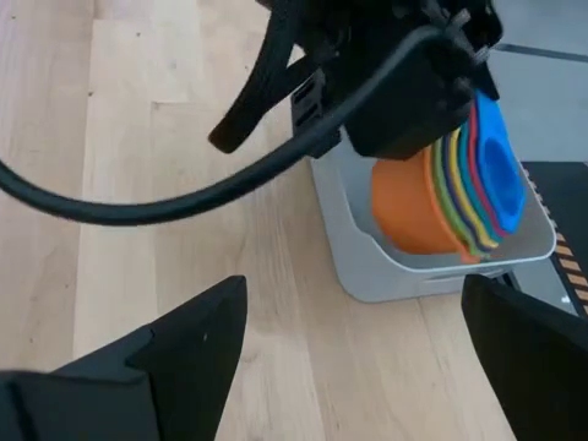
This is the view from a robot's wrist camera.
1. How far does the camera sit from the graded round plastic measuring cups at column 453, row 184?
21.8 centimetres
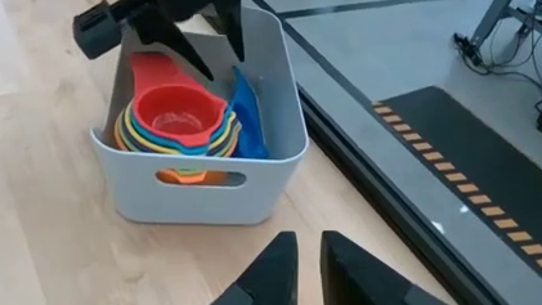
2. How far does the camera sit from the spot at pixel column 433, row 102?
200.1 centimetres
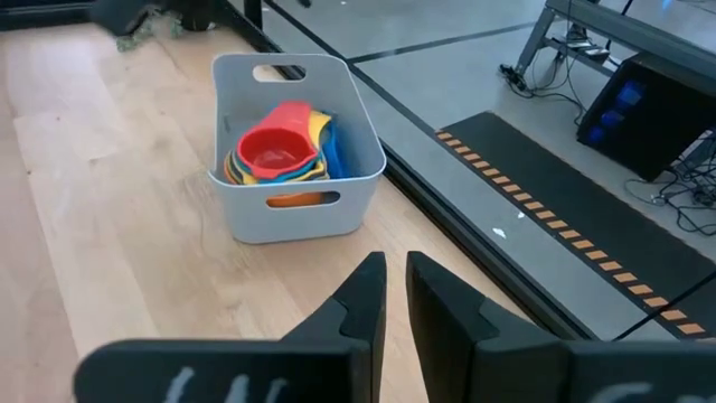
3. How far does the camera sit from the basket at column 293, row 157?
31.7 centimetres
